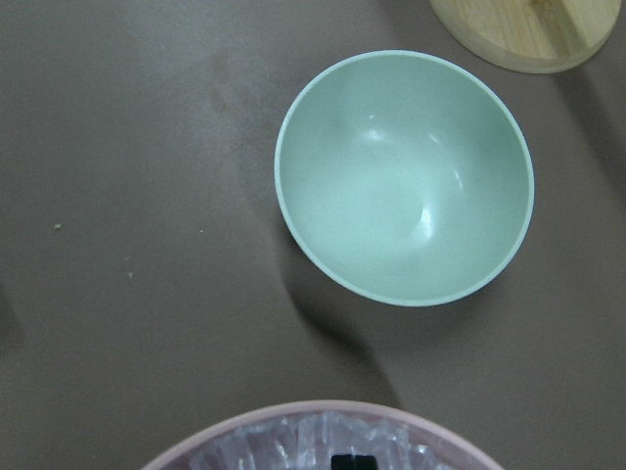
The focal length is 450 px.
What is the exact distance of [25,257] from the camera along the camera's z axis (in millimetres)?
254

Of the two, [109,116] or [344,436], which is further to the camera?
[109,116]

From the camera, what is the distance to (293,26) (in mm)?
303

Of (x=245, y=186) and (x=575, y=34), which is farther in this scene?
(x=575, y=34)

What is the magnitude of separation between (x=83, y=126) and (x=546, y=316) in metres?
0.31

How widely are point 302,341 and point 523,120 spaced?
21.0 centimetres

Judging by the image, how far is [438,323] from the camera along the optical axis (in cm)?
27.3

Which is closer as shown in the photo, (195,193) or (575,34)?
(195,193)

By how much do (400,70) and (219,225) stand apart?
5.36 inches

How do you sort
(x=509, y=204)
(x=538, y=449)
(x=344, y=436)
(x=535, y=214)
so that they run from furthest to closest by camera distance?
(x=535, y=214) → (x=538, y=449) → (x=509, y=204) → (x=344, y=436)

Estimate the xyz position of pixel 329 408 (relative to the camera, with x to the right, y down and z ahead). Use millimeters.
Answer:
(6, 68, 176)

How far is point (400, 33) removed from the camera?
0.31m

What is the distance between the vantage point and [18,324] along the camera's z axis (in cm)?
24.7

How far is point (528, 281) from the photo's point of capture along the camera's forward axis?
28.5 cm

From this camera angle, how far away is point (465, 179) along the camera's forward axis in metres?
0.27

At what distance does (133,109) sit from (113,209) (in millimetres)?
64

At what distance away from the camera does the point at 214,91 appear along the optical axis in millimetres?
287

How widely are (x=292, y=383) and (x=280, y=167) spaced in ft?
0.40

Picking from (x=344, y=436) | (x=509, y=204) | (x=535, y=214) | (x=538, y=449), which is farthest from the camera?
(x=535, y=214)

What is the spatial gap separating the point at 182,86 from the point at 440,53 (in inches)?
6.91

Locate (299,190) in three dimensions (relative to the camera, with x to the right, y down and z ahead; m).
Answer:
(-0.008, -0.025, 0.257)

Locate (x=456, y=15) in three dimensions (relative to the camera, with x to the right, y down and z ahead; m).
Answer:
(0.097, -0.150, 0.309)

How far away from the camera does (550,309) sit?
0.28m
